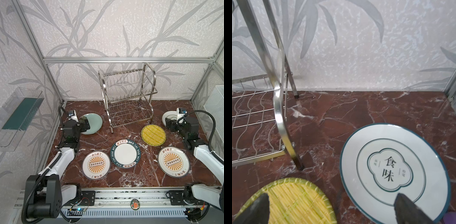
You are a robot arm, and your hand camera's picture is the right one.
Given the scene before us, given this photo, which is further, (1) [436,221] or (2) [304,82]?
(2) [304,82]

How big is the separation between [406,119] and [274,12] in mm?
434

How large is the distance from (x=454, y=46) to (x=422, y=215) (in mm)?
485

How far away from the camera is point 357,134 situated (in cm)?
34.2

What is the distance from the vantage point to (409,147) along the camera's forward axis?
335mm

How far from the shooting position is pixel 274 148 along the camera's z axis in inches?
13.29

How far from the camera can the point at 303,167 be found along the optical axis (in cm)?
30.6

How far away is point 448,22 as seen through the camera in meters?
0.388

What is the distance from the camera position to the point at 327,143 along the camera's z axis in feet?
1.146

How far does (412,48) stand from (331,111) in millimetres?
282

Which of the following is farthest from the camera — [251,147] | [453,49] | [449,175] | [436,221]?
[453,49]

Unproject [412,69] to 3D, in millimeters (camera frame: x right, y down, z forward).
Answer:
(207, -120, 473)

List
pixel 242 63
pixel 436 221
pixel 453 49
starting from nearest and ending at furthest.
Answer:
1. pixel 436 221
2. pixel 453 49
3. pixel 242 63

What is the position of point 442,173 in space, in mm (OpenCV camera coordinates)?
(182, 108, 286)

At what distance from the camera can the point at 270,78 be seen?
22.7 cm

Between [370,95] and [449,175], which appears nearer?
[449,175]

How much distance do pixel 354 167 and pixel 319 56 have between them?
1.054 feet

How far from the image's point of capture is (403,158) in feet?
1.051

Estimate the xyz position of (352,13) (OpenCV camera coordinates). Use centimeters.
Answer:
(1.9, -23.0, 37.4)

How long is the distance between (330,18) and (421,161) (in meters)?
0.383

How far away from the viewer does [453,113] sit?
418mm

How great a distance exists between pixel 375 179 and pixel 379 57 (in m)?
0.323

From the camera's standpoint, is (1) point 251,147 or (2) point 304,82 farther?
(2) point 304,82
